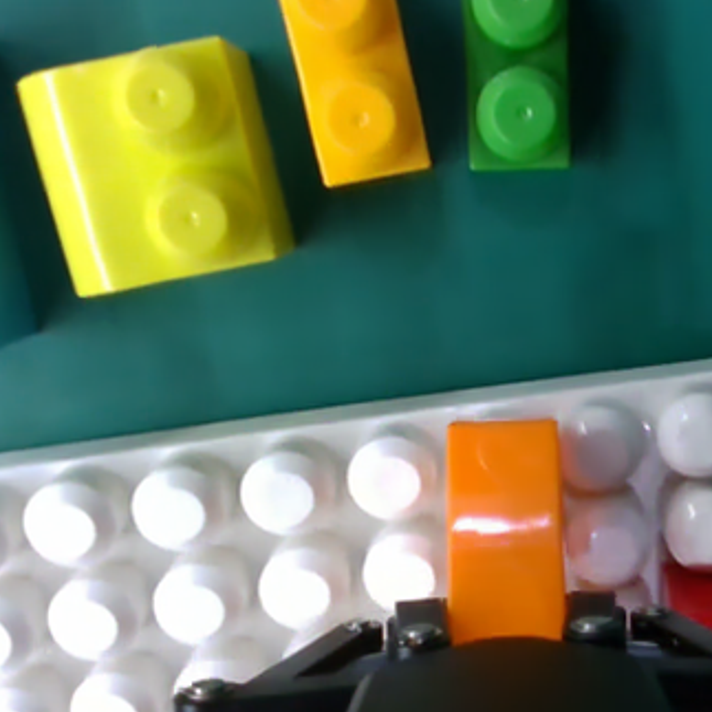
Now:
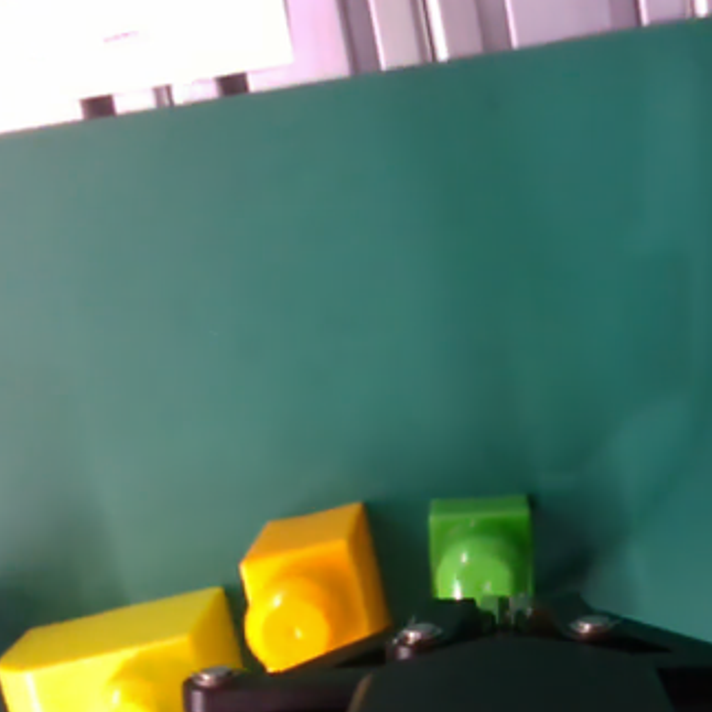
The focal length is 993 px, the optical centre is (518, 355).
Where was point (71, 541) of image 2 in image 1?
out of view
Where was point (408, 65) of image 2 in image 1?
out of view
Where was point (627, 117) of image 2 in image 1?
out of view
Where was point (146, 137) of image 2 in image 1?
out of view
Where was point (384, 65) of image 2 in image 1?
out of view
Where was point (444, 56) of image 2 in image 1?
out of view
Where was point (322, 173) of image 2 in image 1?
out of view
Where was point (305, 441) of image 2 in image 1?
out of view
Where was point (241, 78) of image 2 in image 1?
out of view
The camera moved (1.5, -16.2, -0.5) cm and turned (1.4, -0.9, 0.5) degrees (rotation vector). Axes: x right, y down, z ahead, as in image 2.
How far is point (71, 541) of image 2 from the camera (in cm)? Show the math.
Match in image 1: out of view, so can't triangulate
Depth ≈ 31.7 cm
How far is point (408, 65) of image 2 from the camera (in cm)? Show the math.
Match in image 1: out of view, so can't triangulate
Depth ≈ 29.8 cm
